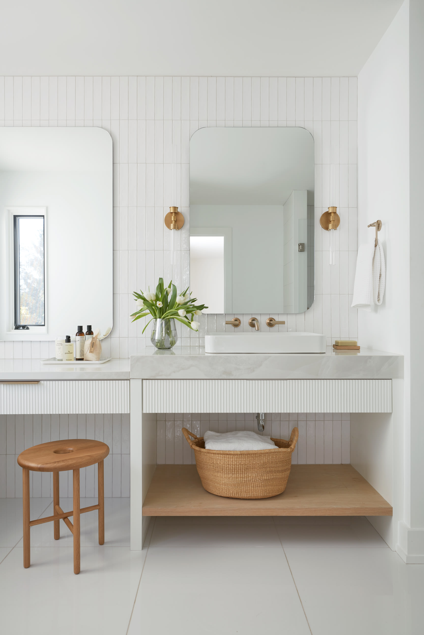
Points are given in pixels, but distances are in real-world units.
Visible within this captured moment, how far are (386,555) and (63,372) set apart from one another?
1668 millimetres

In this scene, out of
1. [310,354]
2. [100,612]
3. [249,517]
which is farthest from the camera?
[249,517]

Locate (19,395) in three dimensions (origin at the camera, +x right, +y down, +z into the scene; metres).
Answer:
(-0.89, 0.36, 1.97)

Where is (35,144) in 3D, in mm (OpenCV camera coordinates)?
(-1017, -997, 2471)

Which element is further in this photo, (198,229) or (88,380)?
(198,229)

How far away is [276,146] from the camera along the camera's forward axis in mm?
2498

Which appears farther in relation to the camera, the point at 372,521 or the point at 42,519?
the point at 372,521

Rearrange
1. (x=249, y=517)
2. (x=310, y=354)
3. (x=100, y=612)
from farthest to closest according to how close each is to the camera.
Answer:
(x=249, y=517) > (x=310, y=354) > (x=100, y=612)

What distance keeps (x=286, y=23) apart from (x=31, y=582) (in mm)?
2703

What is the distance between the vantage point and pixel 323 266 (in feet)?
8.31

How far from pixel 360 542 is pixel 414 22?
2351 mm

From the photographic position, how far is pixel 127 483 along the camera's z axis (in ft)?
8.35

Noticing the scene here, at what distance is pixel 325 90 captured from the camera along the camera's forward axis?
2502 mm

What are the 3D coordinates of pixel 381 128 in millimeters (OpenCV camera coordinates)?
(855, -956, 2166)

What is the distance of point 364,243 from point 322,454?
4.16 ft

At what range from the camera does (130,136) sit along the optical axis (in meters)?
2.50

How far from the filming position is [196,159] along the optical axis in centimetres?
249

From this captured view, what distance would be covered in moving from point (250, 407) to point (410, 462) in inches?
28.6

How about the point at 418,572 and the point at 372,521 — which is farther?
the point at 372,521

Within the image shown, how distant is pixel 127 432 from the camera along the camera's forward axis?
255 cm

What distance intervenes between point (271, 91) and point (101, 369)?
6.06 feet

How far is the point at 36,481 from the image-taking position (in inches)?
101

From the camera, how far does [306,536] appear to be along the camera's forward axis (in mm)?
2080
